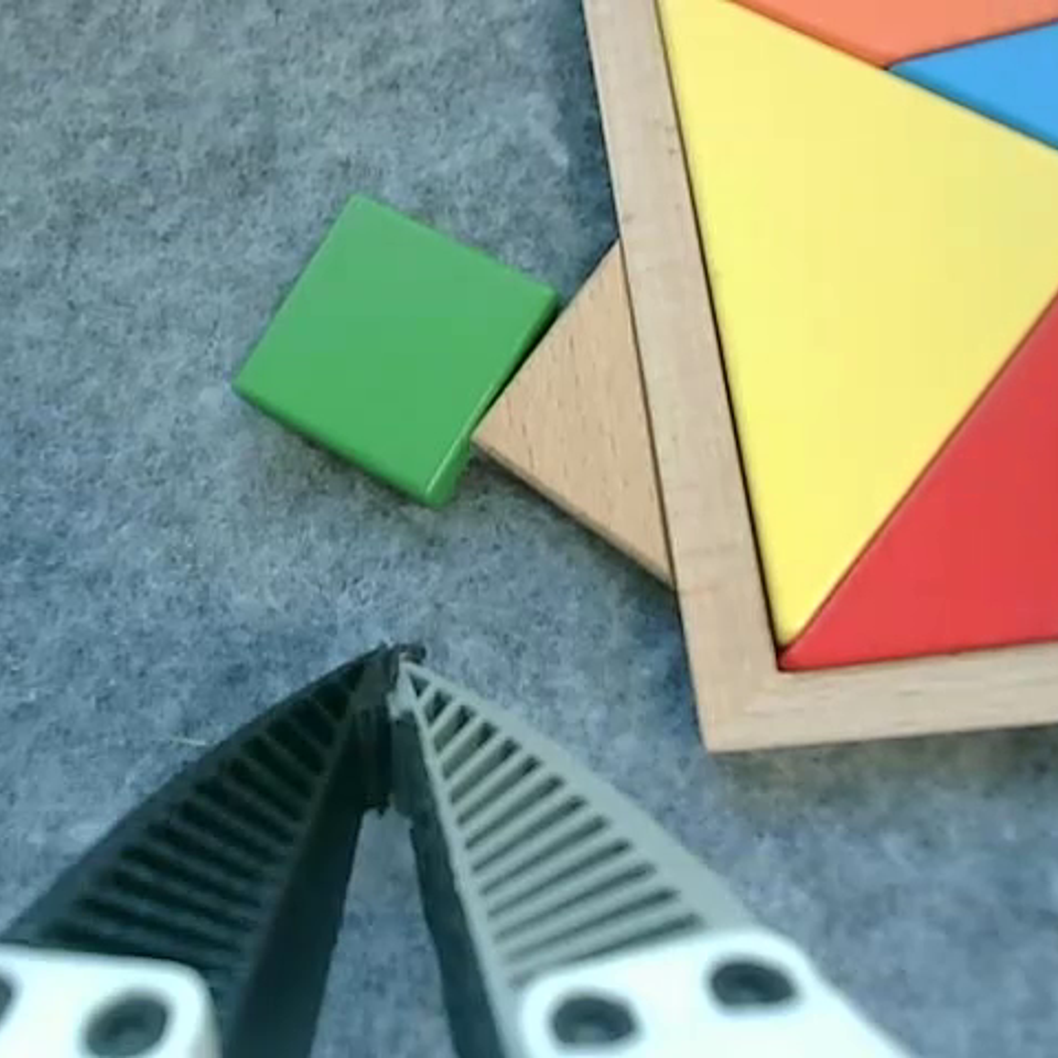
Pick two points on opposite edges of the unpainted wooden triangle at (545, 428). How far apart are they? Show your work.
Physical span ≈ 2.4 cm
Opposite edges: (472, 440), (646, 413)
Apparent span = √((646 - 472)² + (440 - 413)²) = 176 px
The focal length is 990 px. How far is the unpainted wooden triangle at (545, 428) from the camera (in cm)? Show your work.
Depth = focal length · physical span / apparent span = 990 · 2.4 / 176 = 13.5 cm
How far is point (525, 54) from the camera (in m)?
0.160
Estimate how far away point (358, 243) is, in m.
0.149
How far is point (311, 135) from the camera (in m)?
0.168
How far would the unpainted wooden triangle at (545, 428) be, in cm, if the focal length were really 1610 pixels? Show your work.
Depth = focal length · physical span / apparent span = 1610 · 2.4 / 176 = 22.0 cm
